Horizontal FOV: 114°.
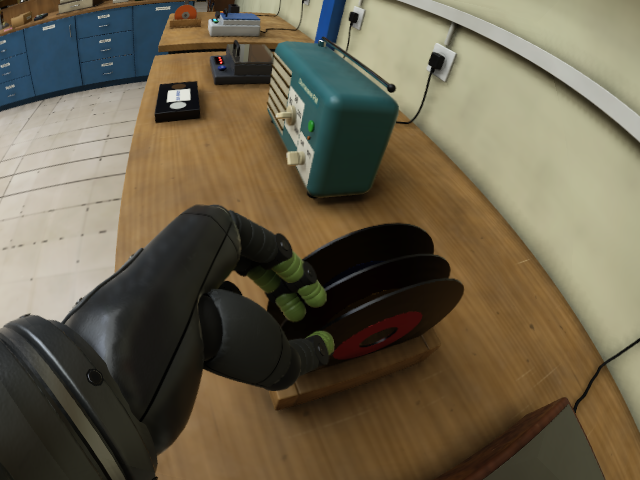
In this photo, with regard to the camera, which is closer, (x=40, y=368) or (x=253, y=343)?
(x=40, y=368)

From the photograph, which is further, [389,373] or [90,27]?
[90,27]

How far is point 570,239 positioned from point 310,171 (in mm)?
495

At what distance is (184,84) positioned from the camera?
719mm

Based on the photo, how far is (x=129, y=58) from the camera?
96.50 inches

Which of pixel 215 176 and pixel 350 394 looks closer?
pixel 350 394

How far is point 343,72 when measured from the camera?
466mm

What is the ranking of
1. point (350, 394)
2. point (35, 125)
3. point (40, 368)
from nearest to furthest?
point (40, 368) → point (350, 394) → point (35, 125)

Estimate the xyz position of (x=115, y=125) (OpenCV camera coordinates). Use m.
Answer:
(-1.644, -0.920, 2.111)

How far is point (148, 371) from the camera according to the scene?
0.209 feet

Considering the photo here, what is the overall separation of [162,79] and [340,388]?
925 mm

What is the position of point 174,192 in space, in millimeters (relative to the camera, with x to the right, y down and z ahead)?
(-236, -77, 482)

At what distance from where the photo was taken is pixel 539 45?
1.452 feet

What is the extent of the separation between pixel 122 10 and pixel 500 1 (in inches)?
125.22

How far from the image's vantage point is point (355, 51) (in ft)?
3.479

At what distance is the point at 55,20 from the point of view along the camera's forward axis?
5.825 feet

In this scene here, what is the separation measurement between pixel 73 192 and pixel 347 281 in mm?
2069

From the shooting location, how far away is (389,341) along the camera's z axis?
301mm

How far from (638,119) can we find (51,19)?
3.827m

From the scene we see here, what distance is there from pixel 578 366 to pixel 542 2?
67.6 centimetres

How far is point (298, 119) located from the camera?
498mm

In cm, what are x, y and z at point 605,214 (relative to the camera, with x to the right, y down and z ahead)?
(49.4, -4.4, 40.1)

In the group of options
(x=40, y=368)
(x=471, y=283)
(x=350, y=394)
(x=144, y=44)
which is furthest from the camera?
(x=144, y=44)
